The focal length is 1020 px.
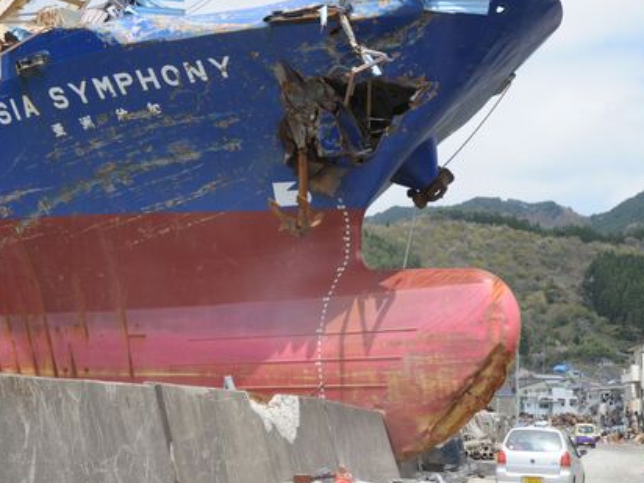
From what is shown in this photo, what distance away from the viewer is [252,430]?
11.4 metres

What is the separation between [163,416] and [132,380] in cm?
728

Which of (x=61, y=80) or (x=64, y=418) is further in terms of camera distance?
(x=61, y=80)

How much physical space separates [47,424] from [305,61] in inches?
371

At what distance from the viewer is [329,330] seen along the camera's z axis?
15558 mm

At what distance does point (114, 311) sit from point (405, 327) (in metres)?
4.91

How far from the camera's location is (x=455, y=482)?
662 inches

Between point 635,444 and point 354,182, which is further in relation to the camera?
point 635,444

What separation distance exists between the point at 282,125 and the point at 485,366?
16.0 feet

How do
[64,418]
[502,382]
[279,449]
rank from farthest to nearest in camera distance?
[502,382], [279,449], [64,418]

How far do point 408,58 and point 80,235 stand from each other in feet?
20.0

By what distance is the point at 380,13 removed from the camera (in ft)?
50.1

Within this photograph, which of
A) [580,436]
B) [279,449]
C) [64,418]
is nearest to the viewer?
[64,418]

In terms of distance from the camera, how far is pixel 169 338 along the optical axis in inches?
644

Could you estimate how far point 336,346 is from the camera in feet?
50.7

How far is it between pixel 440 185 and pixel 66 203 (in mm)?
7300

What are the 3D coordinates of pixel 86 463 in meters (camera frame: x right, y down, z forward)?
(-1.78, 1.68, 7.78)

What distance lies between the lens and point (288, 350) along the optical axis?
1563 cm

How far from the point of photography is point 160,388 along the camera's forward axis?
9.24 m

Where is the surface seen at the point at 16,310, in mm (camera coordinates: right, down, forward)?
(-5182, 1167, 17503)

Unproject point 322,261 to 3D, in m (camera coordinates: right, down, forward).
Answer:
(0.01, 0.32, 16.17)

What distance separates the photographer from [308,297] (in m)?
15.9
